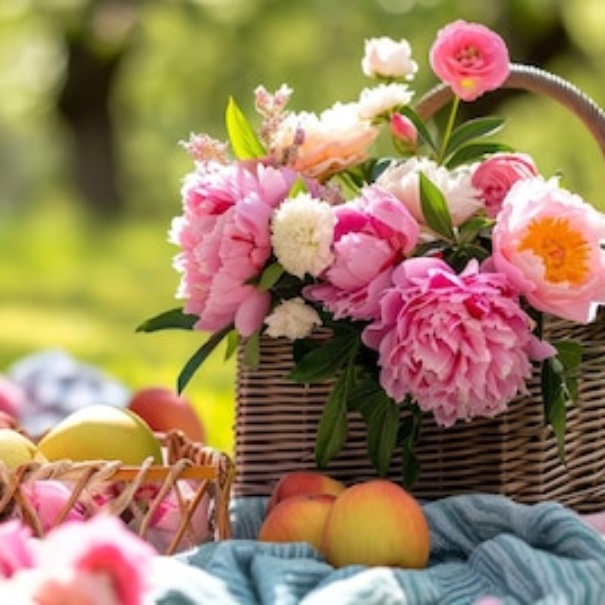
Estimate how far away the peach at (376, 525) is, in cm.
283.4
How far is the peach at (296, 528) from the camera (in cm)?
295.5
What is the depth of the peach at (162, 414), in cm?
386.7
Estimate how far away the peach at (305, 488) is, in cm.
314.6
